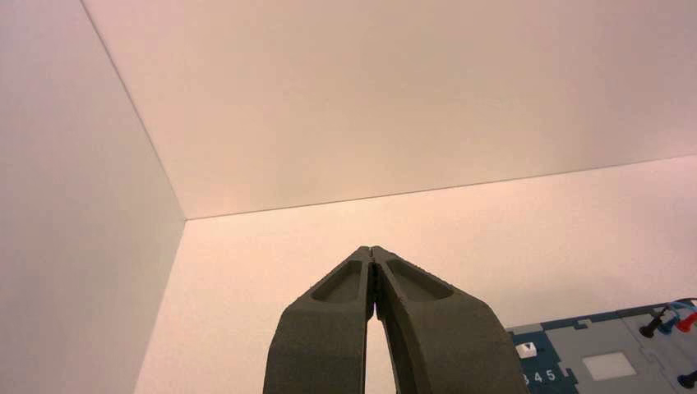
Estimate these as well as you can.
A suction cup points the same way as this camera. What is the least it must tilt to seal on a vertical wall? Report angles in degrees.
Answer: 43
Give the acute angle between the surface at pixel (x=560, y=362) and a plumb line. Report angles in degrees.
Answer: 89
